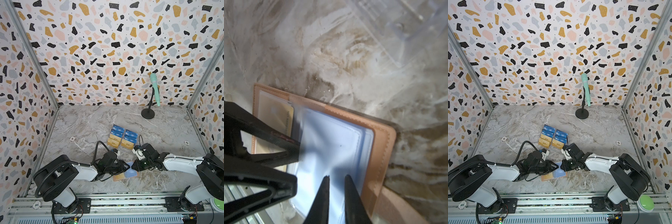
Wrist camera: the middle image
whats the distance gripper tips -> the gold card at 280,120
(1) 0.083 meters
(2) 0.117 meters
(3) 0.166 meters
(1) 0.083 meters

